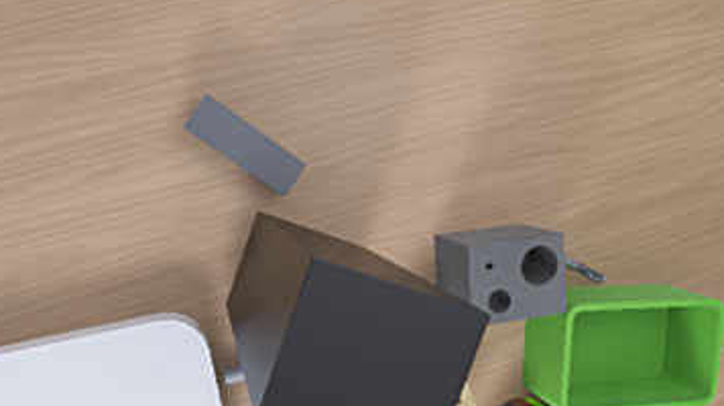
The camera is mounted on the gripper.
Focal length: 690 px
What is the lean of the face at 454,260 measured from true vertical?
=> 0°
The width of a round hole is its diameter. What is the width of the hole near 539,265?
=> 1.1 in
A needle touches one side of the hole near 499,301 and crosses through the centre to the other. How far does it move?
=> 0.7 in
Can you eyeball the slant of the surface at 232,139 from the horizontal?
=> 0°
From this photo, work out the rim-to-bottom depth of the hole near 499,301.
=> 0.7 in
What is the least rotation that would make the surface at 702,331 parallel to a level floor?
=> 90°
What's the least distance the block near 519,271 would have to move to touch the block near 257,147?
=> 4.4 in
